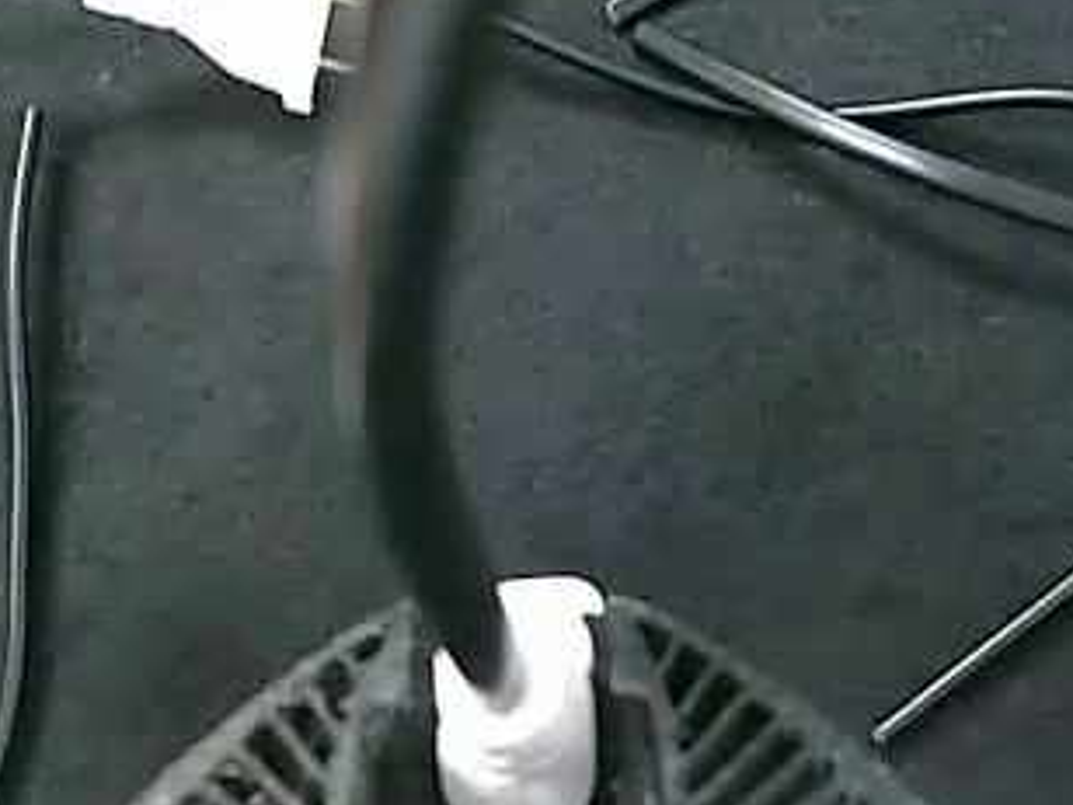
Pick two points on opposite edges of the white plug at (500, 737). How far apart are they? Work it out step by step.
True span ≈ 1.3 cm
Endpoints: (437, 741), (597, 732)
Span in pixels = sqrt((597 - 437)^2 + (741 - 732)^2) = 160 px
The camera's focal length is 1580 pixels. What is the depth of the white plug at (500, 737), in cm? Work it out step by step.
Distance from the camera = focal length * true span / span in pixels = 1580 * 1.3 / 160 = 12.8 cm
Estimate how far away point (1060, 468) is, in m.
0.231
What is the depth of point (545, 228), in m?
0.251
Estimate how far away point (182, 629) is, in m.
0.234
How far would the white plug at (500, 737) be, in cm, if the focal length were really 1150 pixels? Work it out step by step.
Distance from the camera = focal length * true span / span in pixels = 1150 * 1.3 / 160 = 9.3 cm
